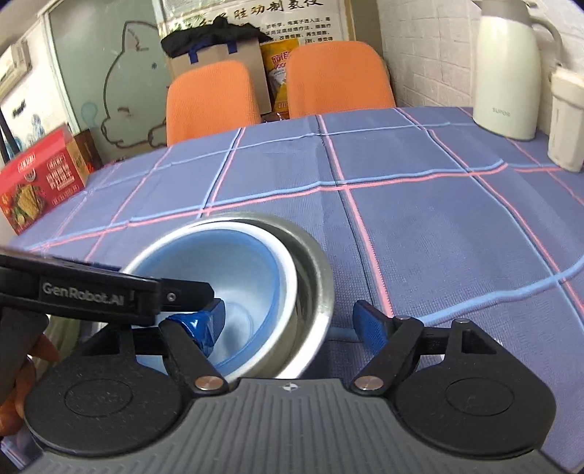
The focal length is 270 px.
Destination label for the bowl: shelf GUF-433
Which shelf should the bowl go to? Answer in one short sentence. The bowl should go to shelf GUF-433.
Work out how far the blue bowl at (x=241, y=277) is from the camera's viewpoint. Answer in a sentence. The blue bowl at (x=241, y=277) lies at roughly 15.9 cm from the camera.
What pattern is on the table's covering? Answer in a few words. Thin crossing lines forming a grid
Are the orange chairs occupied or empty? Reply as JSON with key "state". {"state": "empty"}
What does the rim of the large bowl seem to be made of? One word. Metal
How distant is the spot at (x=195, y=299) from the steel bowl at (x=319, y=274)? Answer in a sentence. The estimated distance from the spot at (x=195, y=299) to the steel bowl at (x=319, y=274) is 6.1 cm.
